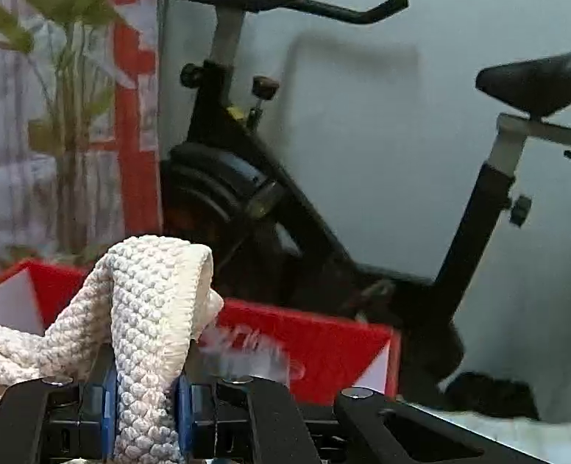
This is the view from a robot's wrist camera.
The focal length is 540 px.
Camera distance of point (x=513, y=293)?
Its depth is about 1.178 m.

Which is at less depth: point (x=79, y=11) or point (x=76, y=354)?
The closer one is point (x=76, y=354).

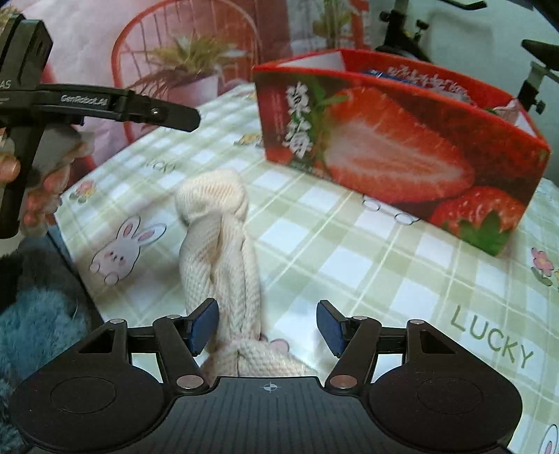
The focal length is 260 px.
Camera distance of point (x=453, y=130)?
Its depth is about 0.153 m.

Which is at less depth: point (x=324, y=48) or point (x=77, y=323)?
The closer one is point (x=77, y=323).

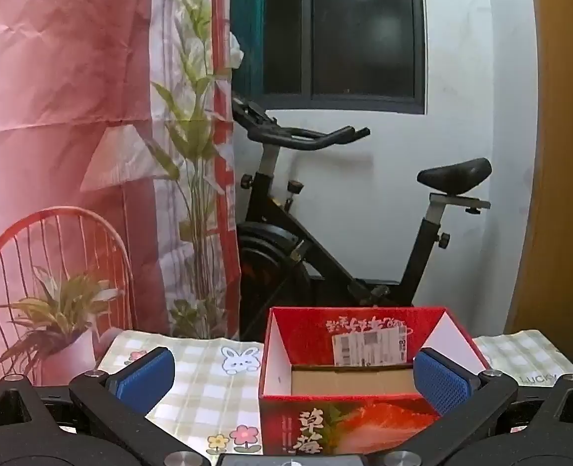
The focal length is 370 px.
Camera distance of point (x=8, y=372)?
Its depth is about 0.450 m.

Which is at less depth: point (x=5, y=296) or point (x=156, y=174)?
The closer one is point (x=5, y=296).

